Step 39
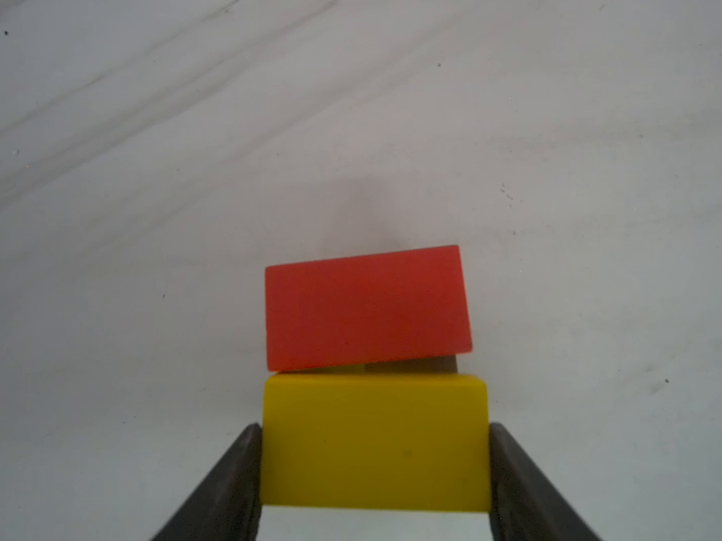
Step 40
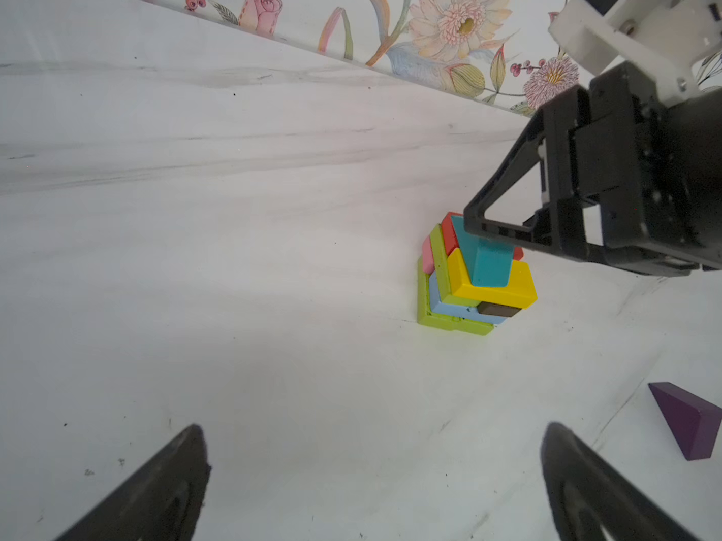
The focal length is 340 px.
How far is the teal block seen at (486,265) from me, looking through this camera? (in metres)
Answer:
~0.230 m.
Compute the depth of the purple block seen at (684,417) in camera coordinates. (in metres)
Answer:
~0.276 m.
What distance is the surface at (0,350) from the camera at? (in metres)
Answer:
~0.199 m.
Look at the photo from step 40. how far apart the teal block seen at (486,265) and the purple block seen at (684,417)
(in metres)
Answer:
~0.220 m.
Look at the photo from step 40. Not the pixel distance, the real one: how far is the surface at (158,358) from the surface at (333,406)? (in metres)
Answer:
~0.111 m.
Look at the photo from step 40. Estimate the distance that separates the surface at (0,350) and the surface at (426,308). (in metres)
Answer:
~0.258 m.
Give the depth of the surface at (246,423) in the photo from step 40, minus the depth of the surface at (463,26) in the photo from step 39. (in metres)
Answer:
0.034 m.
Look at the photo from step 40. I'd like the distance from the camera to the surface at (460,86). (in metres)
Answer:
~0.527 m.
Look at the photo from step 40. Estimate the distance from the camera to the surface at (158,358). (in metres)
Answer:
~0.216 m.
